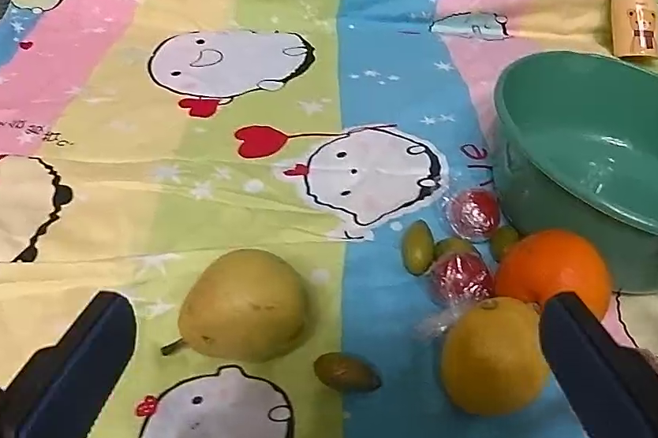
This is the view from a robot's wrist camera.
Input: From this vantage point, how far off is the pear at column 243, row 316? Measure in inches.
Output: 8.0 inches.
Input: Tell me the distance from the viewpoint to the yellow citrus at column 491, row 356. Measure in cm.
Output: 18.9 centimeters.
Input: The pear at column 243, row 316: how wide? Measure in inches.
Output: 2.3 inches.
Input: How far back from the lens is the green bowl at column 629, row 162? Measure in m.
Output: 0.364 meters.
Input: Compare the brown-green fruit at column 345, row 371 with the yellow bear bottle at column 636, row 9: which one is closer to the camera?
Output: The brown-green fruit.
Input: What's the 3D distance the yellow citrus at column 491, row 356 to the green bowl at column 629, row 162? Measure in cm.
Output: 26.6 centimeters.
